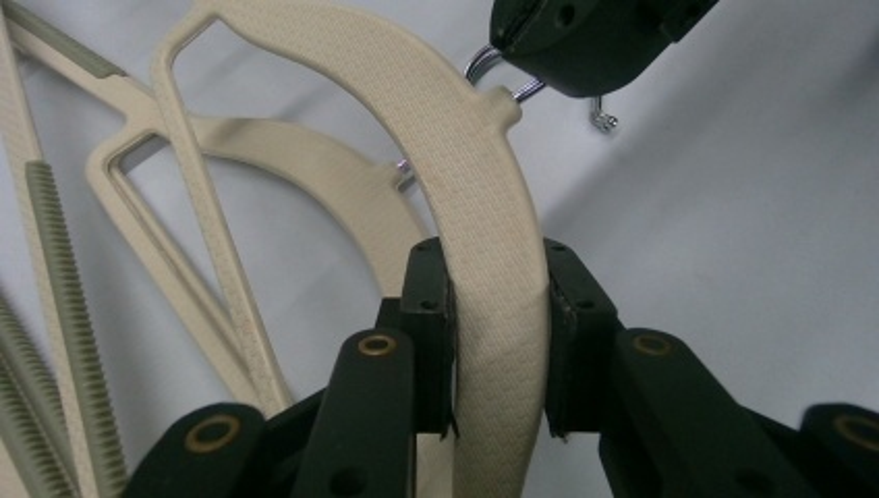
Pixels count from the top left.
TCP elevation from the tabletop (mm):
22
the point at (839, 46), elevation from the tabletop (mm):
0
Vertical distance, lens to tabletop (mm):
131
